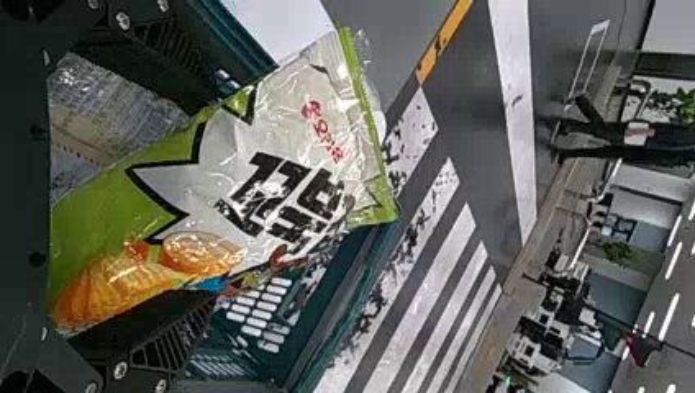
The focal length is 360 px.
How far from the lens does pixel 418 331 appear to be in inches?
129.70

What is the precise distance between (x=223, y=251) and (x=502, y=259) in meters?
5.328

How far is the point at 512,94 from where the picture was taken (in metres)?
3.099

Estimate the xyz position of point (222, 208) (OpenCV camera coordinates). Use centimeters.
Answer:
(-6.3, 0.7, 17.8)

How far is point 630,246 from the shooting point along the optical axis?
11902mm

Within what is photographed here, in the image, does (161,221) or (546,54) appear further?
(546,54)

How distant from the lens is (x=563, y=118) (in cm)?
496.4

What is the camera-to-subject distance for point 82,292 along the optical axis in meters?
0.179

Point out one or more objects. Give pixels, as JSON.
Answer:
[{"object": "bag", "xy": [271, 164]}]

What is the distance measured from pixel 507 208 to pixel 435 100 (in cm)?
262.6

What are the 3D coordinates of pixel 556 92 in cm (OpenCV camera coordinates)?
(250.8, -123.3, 423.9)

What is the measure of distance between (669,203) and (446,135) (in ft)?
44.670

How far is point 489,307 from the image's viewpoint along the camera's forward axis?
5299mm

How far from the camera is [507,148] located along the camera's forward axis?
3.492m

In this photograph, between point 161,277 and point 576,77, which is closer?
point 161,277

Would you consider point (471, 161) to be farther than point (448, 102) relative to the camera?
Yes

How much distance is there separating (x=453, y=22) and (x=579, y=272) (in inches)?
310.29

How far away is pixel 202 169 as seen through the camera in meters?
0.168
